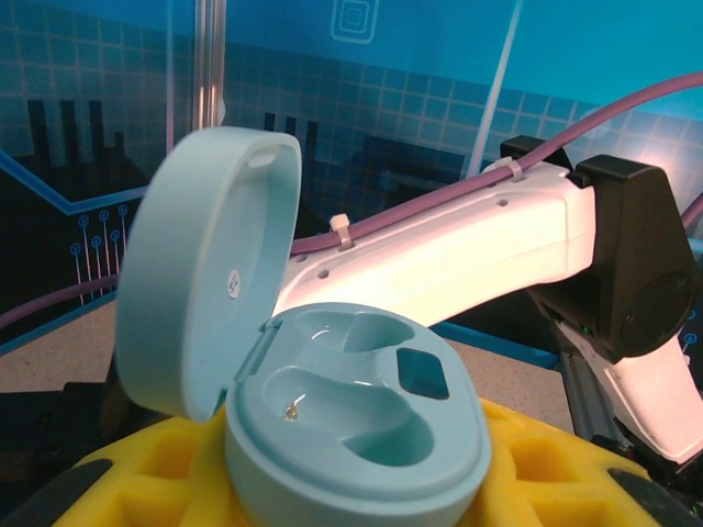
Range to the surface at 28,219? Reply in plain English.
Relative to the camera, the surface at 28,219 sits at a depth of 55.3 centimeters.
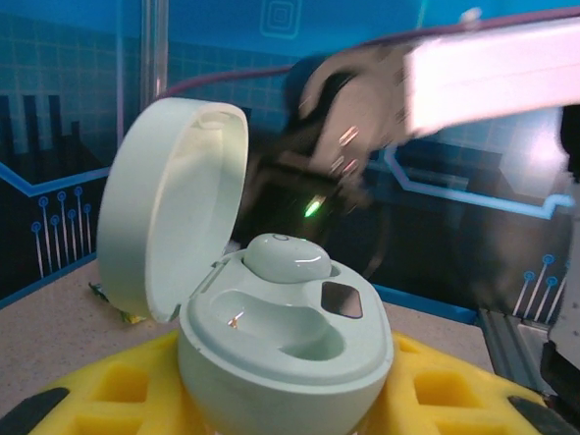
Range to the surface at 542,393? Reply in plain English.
Relative to the camera, the surface at 542,393 sits at a depth of 53.9 centimeters.
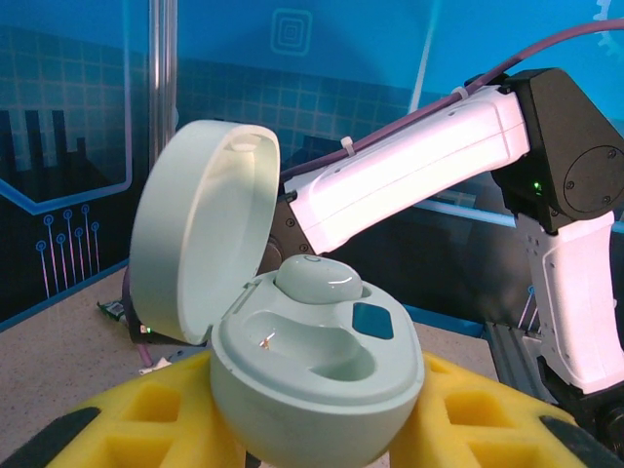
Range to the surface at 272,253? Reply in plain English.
Relative to the camera, the surface at 272,253 sits at a depth of 26.8 centimeters.
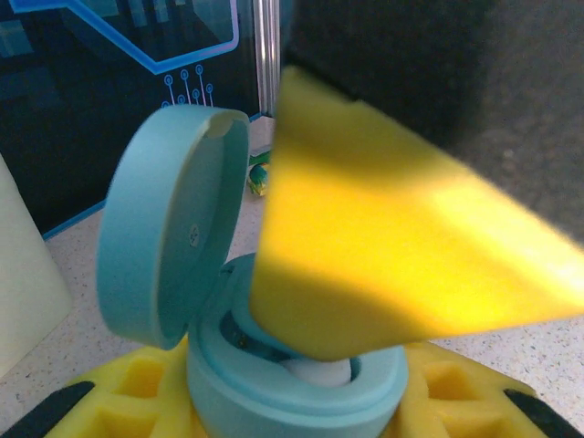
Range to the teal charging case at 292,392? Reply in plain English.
Relative to the camera, the teal charging case at 292,392 sits at a depth of 4.9 centimeters.
